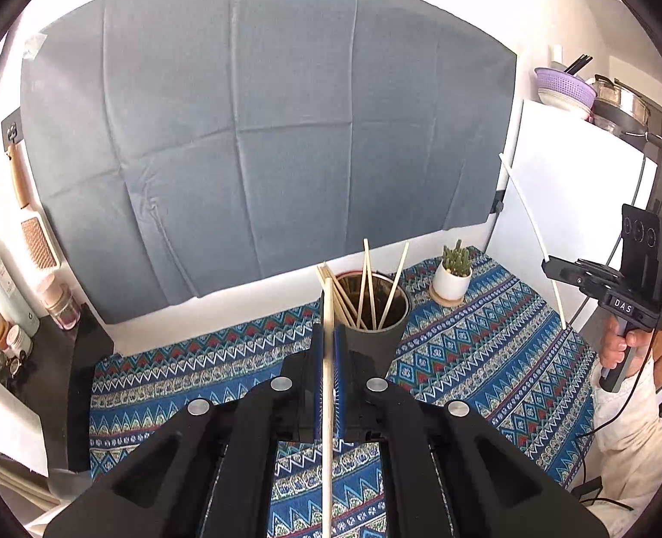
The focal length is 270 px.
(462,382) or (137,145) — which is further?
(462,382)

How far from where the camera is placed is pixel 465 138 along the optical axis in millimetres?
565

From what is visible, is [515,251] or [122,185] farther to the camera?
[515,251]

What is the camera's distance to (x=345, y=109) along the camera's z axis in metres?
0.407

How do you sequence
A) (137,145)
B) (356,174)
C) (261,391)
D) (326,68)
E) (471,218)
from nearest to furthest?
(261,391) < (137,145) < (326,68) < (356,174) < (471,218)

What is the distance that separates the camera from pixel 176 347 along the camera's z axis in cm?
40.5

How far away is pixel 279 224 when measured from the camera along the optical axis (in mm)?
487

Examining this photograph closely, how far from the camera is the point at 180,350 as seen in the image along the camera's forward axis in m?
0.402

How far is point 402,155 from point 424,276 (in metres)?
0.275

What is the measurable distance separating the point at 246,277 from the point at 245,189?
0.629ft

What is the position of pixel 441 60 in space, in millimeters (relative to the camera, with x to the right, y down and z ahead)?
(242, -450, 405)

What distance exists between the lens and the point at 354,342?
0.276m

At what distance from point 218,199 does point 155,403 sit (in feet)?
1.161

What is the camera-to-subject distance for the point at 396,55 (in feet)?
1.221

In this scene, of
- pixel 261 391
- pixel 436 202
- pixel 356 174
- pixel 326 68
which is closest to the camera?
pixel 261 391

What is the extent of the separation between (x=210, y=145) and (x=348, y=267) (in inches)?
15.76

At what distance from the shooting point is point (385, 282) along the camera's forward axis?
0.338 meters

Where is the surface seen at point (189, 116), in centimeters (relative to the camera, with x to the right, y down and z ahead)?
(-20.8, -22.5, 30.5)

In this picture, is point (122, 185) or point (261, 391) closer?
point (261, 391)

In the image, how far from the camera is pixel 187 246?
425 mm

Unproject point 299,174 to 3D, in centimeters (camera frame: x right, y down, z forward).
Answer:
(-5.5, -16.6, 44.5)

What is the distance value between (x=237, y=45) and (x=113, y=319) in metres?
0.571

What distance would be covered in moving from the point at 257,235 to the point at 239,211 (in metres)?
0.062
